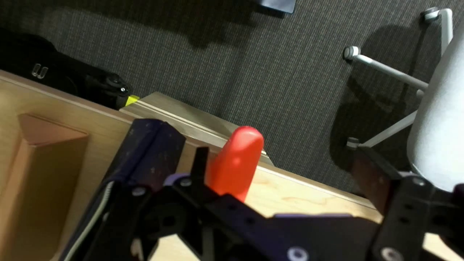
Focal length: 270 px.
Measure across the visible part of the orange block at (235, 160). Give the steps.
True size ≈ 4.6 cm
Opposite edges: (217, 154), (256, 167)
Size in pixels = √((256 - 217)² + (167 - 154)²) = 41 px
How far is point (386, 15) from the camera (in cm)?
104.1
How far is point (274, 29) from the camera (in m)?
1.01
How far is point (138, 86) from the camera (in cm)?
101.6
